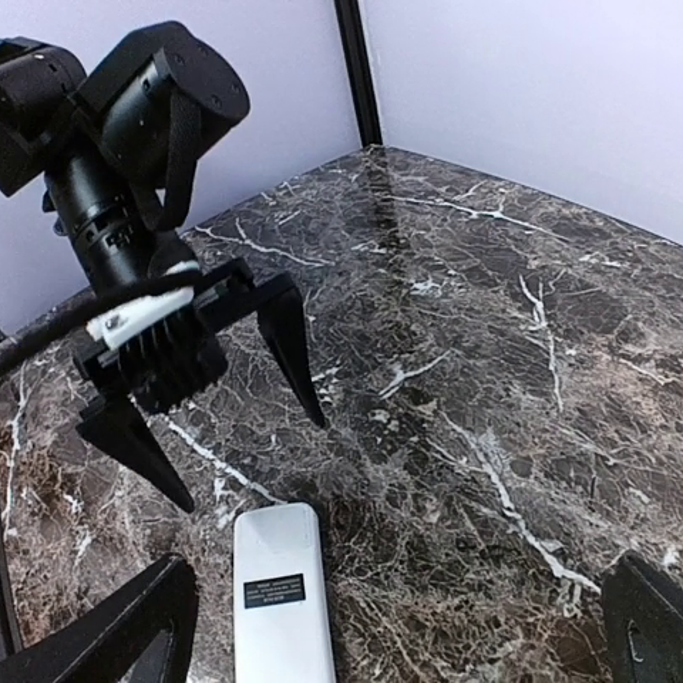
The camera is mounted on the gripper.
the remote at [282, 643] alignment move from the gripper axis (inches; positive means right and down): -2.5, 6.1
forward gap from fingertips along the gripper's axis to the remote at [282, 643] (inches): 2.7
